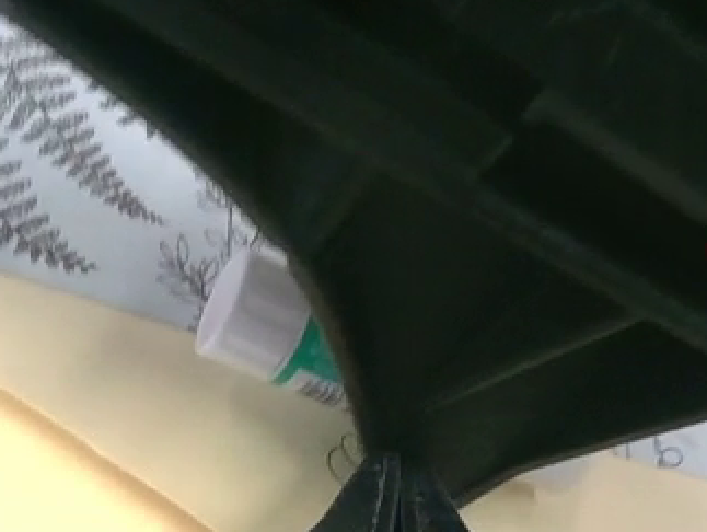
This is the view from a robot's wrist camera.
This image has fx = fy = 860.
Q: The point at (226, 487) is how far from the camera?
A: around 165 millimeters
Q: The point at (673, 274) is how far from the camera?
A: around 98 millimeters
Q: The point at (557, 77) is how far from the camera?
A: around 77 millimeters
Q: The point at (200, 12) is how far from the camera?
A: around 76 millimeters
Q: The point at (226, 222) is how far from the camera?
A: around 192 millimeters
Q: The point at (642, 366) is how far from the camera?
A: around 120 millimeters
